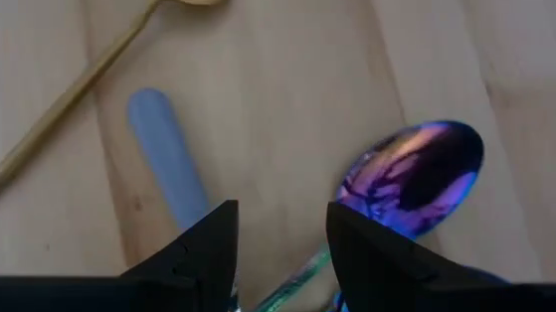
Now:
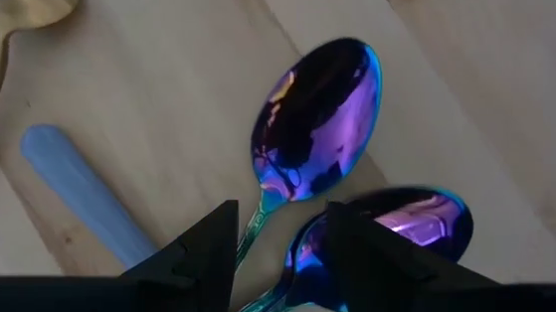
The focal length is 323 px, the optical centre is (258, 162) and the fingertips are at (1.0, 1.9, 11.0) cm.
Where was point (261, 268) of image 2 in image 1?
[310, 301]
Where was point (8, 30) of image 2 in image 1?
out of view
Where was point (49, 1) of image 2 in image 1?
out of view
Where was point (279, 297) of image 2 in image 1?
out of view
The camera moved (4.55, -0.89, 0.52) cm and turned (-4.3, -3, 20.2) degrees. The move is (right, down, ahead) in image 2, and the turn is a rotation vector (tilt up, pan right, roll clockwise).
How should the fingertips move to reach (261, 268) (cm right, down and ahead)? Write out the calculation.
Same point in image 1: (310, 301)
Lens distortion: small
Without the rotation = (310, 301) rotated by (4.3, 3, -20.2) degrees = (366, 246)
Parallax in x = 366 - 261 = 105 px
Pixels from centre = 366 - 258 = 108 px
Depth = (focal length * move right - pixels from centre * move ahead) / parallax = (323 * 4.55 - 108 * 0.52) / 105 = (1469.65 - 56.16) / 105 = 1413.49 / 105 = 13.5 cm
Right of the camera = (x - centre x) * depth / focal length = (261 - 258) * 13.5 / 323 = 0.1 cm
Down from the camera = (y - centre y) * depth / focal length = (268 - 162) * 13.5 / 323 = 4.4 cm
From the fingertips = (right, down, depth) - fingertips = (0.1, 4.4, 13.5) - (1.0, 1.9, 11.0) = (-0.9, 2.5, 2.5) cm
Between the fingers? no
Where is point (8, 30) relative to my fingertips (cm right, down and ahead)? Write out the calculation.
Same point in image 1: out of view, so can't triangulate
Depth ≈ 13.7 cm
Right of the camera ≈ -10.8 cm
Down from the camera ≈ -5.7 cm
From the fingertips = (right, down, depth) - fingertips = (-10.8, -5.7, 13.7) - (1.0, 1.9, 11.0) = (-11.8, -7.6, 2.7) cm
Between the fingers? no
